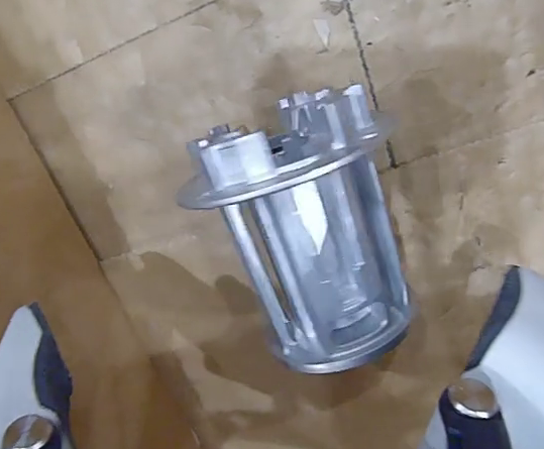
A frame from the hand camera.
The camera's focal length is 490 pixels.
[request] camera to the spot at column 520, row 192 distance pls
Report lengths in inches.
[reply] 5.7 in from the camera.
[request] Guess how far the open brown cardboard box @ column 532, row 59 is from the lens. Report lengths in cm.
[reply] It's roughly 13.3 cm from the lens.
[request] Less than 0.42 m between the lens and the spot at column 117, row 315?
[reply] yes
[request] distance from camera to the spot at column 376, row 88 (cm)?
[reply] 14.3 cm from the camera.
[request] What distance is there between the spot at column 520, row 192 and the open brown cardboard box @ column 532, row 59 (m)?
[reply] 0.038 m
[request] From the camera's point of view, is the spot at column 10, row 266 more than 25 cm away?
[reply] no
